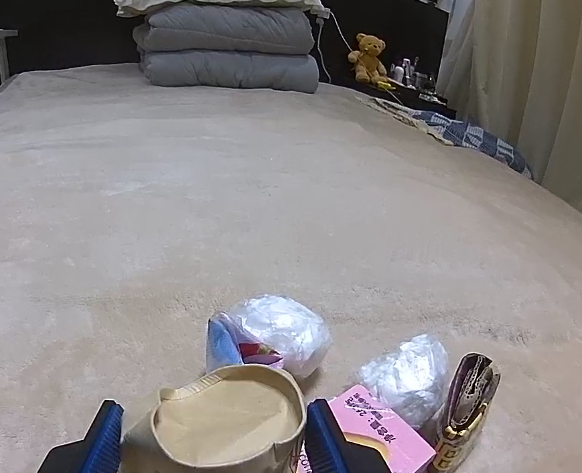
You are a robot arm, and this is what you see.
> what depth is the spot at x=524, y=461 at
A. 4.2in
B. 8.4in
B
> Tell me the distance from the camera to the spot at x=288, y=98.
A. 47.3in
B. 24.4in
A
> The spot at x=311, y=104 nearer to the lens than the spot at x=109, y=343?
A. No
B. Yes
A
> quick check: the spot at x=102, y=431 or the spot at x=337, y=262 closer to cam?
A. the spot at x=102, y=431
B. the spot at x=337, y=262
A
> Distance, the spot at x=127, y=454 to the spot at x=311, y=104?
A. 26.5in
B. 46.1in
B
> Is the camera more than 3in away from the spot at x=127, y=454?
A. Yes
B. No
A
